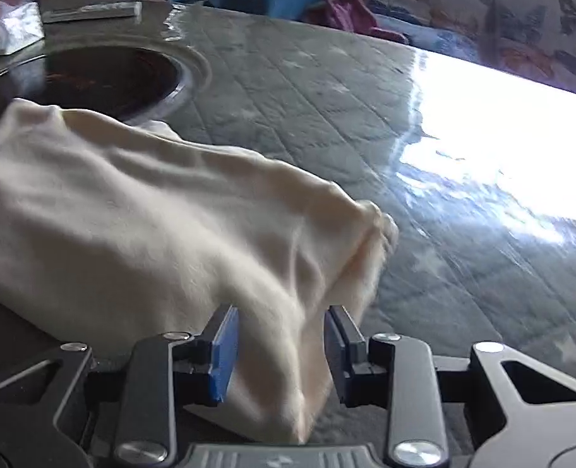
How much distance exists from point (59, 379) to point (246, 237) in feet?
0.558

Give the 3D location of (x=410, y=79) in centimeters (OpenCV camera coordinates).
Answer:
(14.0, -17.3, 49.9)

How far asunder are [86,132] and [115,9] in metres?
0.430

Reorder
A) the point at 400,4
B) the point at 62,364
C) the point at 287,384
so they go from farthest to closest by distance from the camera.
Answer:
the point at 400,4 → the point at 287,384 → the point at 62,364

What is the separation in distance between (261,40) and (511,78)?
0.338m

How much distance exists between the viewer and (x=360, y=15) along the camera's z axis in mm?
1494

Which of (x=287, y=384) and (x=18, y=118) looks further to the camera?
(x=18, y=118)

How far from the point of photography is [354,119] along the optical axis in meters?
0.403

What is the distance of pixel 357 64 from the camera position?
1.702 ft

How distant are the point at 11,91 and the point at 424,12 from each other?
5.189 feet

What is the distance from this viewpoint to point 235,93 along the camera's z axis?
42.5cm

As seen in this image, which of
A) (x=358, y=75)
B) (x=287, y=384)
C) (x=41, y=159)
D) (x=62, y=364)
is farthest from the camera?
(x=358, y=75)

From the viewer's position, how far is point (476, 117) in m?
0.438

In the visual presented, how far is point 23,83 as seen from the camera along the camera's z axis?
0.436 m

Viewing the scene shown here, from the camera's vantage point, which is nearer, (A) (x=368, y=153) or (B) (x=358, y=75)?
(A) (x=368, y=153)

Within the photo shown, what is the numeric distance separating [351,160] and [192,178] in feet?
0.420

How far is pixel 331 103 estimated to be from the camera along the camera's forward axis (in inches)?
16.83

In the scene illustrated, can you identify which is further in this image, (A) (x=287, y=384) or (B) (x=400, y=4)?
(B) (x=400, y=4)

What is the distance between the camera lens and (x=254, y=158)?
286mm

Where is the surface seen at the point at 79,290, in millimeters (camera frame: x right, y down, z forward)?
(-96, 27, 201)

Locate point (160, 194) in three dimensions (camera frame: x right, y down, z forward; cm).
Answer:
(-7.3, -2.2, 26.2)

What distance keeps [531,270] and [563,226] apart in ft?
0.227

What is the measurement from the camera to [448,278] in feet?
0.861
